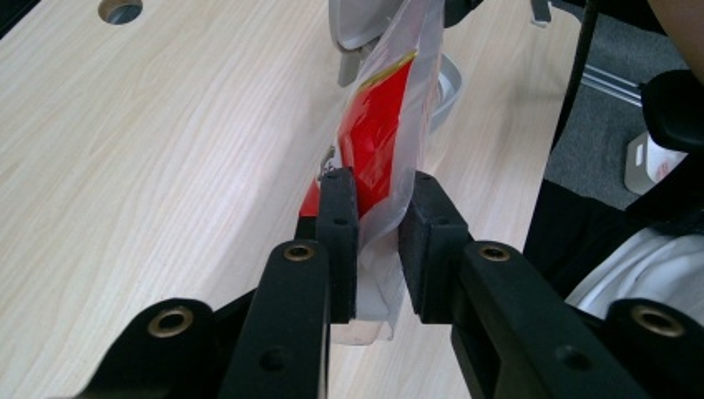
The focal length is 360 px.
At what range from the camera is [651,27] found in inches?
44.34

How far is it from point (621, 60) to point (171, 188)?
1.473 meters

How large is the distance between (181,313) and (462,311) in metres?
0.057

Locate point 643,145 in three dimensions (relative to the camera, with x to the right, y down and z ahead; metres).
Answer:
(0.846, -0.154, 1.027)

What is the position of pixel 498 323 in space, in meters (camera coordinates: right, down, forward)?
(0.025, 0.021, 0.061)

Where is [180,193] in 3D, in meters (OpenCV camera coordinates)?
(-0.164, -0.005, 0.345)

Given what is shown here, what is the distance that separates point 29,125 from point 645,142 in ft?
4.445

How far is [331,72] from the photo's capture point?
403 millimetres

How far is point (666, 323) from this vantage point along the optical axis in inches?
2.41

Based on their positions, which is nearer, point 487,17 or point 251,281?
point 251,281

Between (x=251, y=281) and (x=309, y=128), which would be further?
(x=309, y=128)

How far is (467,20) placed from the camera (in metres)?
0.442

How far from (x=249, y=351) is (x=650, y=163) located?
126.8 cm

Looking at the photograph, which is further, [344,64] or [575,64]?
[575,64]

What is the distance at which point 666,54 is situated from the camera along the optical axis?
1238 millimetres

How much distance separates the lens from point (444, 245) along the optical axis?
83mm

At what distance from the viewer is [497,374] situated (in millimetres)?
68

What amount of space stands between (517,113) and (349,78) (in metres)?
0.196

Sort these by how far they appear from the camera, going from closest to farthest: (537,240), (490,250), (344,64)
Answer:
(490,250) < (344,64) < (537,240)

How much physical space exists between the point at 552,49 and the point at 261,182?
15.07 inches

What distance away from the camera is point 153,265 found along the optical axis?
1.055 ft

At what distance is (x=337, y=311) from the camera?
0.088 metres

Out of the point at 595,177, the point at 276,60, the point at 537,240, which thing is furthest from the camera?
the point at 595,177
